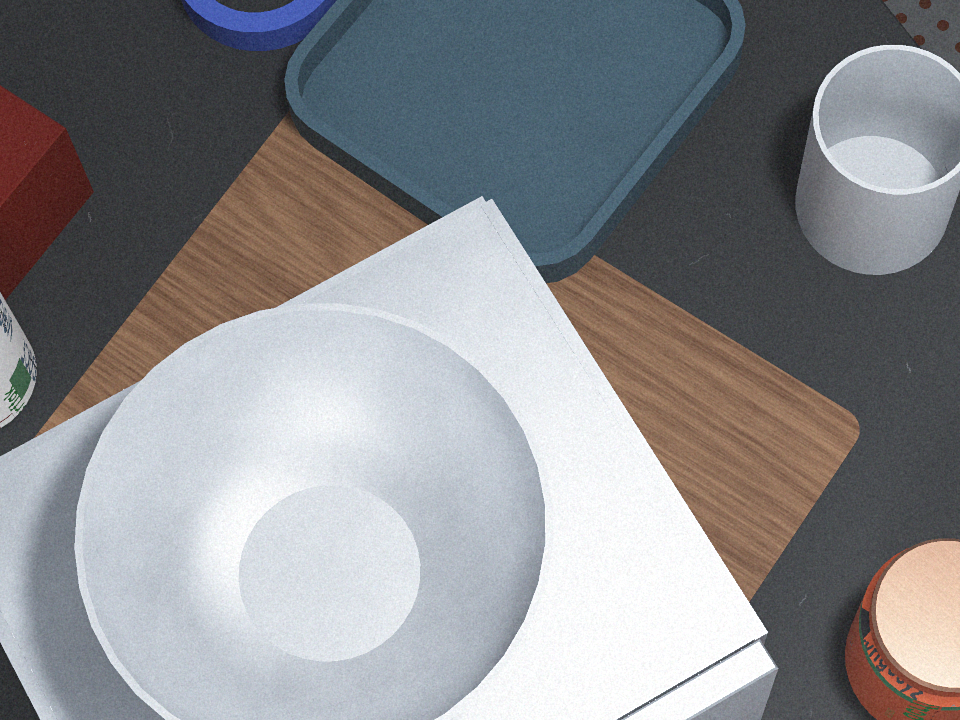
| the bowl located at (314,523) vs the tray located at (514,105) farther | tray |
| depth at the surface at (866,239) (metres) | 1.38 |
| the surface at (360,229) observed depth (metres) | 1.44 |
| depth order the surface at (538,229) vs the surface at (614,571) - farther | surface at (538,229) |
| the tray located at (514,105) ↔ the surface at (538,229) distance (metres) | 0.08 |
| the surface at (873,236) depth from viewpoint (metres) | 1.37 |
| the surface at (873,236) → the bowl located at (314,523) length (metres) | 0.47 |
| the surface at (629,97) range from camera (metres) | 1.46 |
